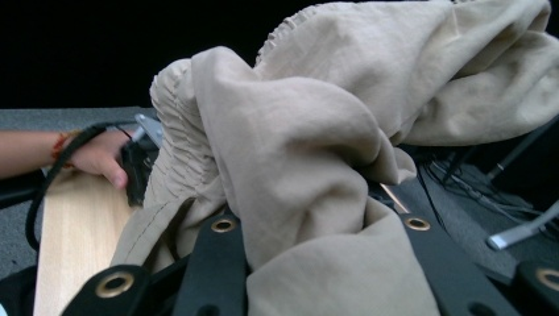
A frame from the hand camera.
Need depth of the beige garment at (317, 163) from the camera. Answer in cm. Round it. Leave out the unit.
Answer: 8
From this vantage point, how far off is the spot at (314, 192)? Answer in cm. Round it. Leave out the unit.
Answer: 7
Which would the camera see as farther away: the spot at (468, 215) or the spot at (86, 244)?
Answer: spot at (468, 215)
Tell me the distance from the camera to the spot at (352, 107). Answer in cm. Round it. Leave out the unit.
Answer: 8
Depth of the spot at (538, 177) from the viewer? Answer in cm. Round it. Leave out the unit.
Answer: 182
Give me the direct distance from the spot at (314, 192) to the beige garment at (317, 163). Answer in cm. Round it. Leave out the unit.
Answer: 1
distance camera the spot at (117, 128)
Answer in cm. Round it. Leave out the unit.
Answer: 45
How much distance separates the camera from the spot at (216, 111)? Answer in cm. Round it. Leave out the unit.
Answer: 8
